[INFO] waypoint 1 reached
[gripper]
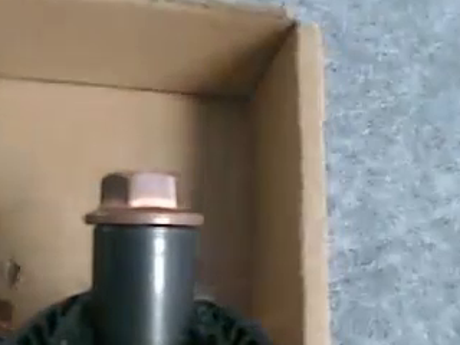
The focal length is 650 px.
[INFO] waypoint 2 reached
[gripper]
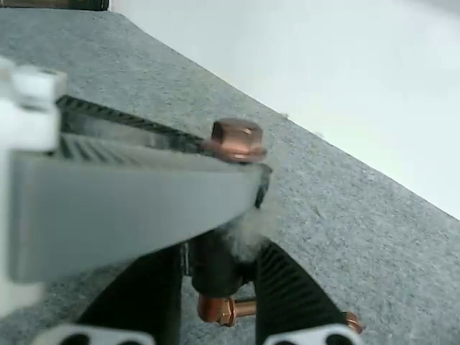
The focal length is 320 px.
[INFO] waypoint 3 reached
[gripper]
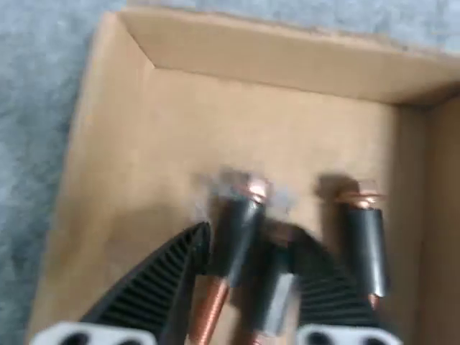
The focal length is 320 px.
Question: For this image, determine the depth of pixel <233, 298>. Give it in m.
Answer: I'd say 0.143 m.

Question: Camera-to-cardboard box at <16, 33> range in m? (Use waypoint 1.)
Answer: I'd estimate 0.167 m.

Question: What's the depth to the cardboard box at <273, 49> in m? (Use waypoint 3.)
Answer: Depth: 0.129 m.

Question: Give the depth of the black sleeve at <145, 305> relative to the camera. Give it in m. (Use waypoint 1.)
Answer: That's 0.105 m.

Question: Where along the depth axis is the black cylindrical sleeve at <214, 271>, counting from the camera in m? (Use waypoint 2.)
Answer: Maybe 0.112 m.

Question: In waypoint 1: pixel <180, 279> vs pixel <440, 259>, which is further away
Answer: I think pixel <440, 259>.

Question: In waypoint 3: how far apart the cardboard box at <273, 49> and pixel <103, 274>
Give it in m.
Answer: Best guess: 0.119 m.

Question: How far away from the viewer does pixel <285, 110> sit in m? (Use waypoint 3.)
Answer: Estimated at 0.156 m.

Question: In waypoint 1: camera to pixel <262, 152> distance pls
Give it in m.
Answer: Around 0.185 m.

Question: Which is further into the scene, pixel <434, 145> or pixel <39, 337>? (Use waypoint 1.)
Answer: Pixel <434, 145> is further.

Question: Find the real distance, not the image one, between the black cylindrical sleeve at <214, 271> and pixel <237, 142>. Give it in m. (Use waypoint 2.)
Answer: Close to 0.047 m.

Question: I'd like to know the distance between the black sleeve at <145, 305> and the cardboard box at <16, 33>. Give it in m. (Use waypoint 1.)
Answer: 0.095 m

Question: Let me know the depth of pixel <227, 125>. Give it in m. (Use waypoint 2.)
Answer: Roughly 0.097 m.

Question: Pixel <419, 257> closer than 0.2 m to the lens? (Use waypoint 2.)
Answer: No

